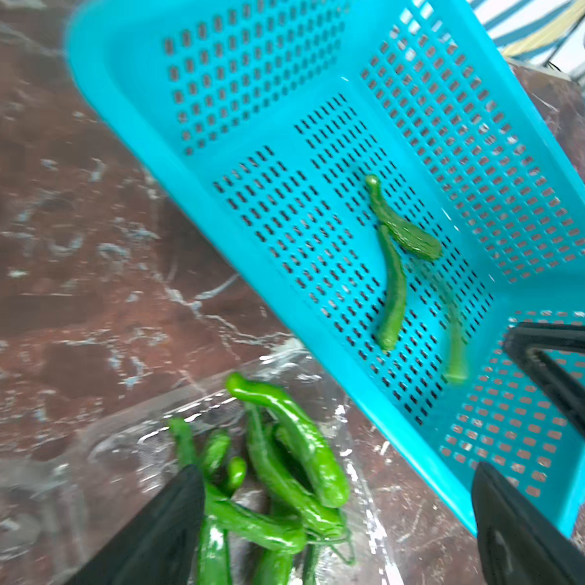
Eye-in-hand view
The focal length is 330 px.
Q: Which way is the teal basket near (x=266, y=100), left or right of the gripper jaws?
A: Left.
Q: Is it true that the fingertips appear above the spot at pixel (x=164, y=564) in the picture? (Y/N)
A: Y.
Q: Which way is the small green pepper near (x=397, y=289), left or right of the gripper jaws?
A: Right.
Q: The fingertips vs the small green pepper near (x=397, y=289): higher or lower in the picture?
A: Lower.
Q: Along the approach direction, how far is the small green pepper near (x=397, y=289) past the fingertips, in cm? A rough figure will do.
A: 19 centimeters.
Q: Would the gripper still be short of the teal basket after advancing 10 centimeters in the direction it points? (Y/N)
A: Y.
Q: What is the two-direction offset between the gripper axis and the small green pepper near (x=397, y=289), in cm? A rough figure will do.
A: Right by 5 centimeters, then down by 4 centimeters.
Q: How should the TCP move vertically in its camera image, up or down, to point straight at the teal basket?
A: Up.
